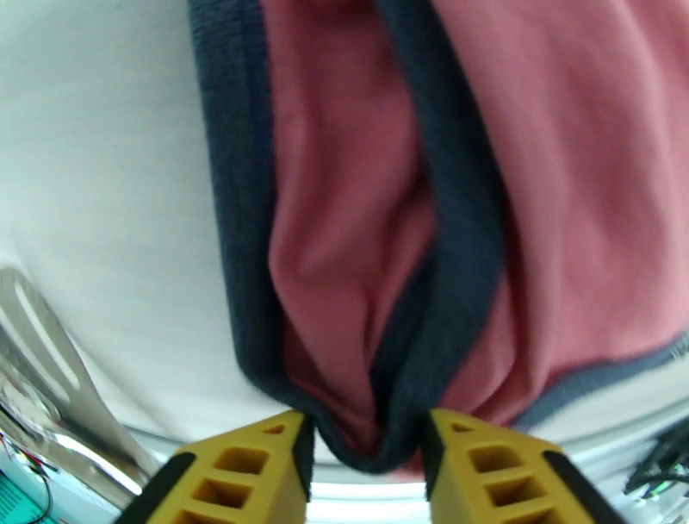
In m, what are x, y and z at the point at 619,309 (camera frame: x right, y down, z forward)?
(0.078, 0.016, 0.084)

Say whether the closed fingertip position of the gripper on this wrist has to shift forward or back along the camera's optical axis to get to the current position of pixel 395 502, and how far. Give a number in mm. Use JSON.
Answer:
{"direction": "forward", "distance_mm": 36}

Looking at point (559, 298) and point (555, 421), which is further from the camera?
point (555, 421)

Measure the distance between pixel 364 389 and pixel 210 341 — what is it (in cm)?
4.4

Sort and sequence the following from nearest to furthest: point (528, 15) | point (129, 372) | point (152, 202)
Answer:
1. point (528, 15)
2. point (152, 202)
3. point (129, 372)

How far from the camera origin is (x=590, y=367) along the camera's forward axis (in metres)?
0.093

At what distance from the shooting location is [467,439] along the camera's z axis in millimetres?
70

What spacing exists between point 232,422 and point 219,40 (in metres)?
0.108

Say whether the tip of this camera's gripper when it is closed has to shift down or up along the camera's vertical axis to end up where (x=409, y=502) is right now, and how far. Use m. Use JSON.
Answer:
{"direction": "down", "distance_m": 0.058}

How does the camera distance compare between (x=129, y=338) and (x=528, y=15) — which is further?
(x=129, y=338)

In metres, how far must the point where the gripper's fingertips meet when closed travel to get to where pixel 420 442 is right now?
0.017

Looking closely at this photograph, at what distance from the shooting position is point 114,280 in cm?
8.4

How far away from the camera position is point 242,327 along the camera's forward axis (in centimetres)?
8.0

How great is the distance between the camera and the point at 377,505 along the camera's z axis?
127mm

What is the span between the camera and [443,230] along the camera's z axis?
0.073 meters

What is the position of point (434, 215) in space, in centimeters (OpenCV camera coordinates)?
(1.6, -0.8, 7.4)

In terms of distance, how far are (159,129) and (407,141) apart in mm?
56

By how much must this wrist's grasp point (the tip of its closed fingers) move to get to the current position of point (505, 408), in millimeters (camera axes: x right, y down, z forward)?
(43, -3, 4)

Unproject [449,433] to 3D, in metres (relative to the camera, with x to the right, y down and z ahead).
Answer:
(0.021, 0.040, 0.073)

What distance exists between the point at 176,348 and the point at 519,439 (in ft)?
0.305

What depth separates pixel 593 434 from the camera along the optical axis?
119 millimetres

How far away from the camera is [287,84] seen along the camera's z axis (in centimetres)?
6.2

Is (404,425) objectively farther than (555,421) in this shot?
No

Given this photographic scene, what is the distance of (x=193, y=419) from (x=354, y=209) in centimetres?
9.0

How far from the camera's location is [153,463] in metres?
0.108

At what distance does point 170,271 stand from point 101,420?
0.075m

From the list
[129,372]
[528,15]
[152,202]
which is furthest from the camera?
[129,372]
